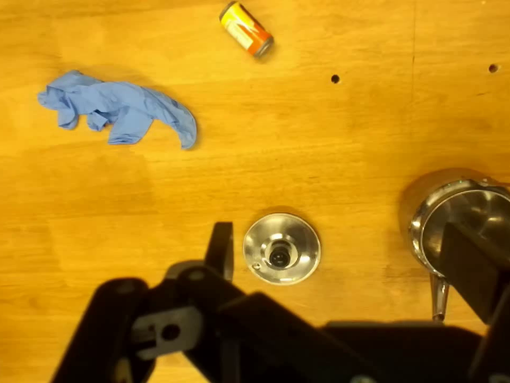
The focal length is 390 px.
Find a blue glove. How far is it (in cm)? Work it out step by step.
Position in the image: (123, 106)
Opposite edges: (38, 95), (197, 131)
Span in pixels = √((197 − 38)² + (131 − 95)²) = 163 px
True span ≈ 18.3 cm
Distance from the camera = focal length × true span ÷ span in pixels = 390 × 18.3 ÷ 163 = 43.8 cm
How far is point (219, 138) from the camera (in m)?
0.45
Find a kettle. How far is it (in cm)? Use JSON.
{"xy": [498, 218], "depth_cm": 37.2}
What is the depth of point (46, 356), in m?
0.57
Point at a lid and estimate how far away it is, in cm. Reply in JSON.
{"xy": [281, 249], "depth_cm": 45.5}
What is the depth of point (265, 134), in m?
0.44
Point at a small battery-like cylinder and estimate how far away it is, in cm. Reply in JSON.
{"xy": [245, 29], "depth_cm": 38.4}
